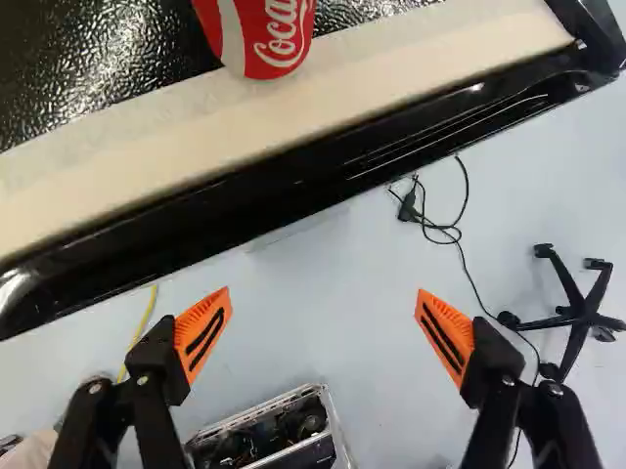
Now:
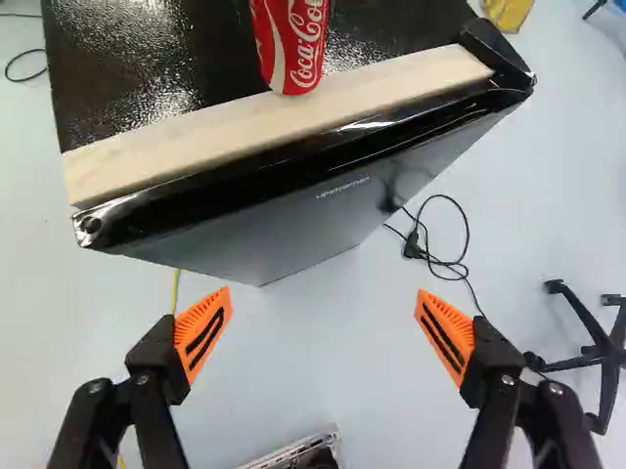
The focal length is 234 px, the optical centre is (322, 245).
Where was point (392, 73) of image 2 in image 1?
[427, 35]
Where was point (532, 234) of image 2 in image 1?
[532, 197]
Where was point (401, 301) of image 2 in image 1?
[391, 265]
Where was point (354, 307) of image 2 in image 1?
[344, 271]
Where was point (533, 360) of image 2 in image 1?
[509, 320]
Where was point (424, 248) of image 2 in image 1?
[420, 211]
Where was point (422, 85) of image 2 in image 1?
[470, 59]
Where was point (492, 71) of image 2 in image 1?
[570, 38]
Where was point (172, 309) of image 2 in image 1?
hidden
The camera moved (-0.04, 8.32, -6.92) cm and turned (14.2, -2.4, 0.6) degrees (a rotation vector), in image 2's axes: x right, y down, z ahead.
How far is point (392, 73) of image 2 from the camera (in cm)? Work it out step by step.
Same point in image 1: (427, 35)
Lens distortion: small
Corrected for the turn = (427, 35) rotated by (-14.2, 2.4, -0.6) degrees = (419, 119)
Disparity in y = 119 - 73 = 46 px
Pixels from centre = 119 - 245 = -126 px
Depth = (focal length × move down - pixels from centre × move ahead) / disparity = (234 × 8.32 - (-126) × (-6.92)) / 46 = (1946.88 - 871.92) / 46 = 1074.96 / 46 = 23.4 cm
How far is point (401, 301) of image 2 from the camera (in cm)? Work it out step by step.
Same point in image 1: (391, 265)
Lens distortion: small
Corrected for the turn = (391, 265) rotated by (-14.2, 2.4, -0.6) degrees = (406, 326)
Disparity in y = 326 - 301 = 25 px
Pixels from centre = 326 - 245 = 81 px
Depth = (focal length × move down - pixels from centre × move ahead) / disparity = (234 × 8.32 - 81 × (-6.92)) / 25 = (1946.88 - (-560.52)) / 25 = 2507.4 / 25 = 100.3 cm
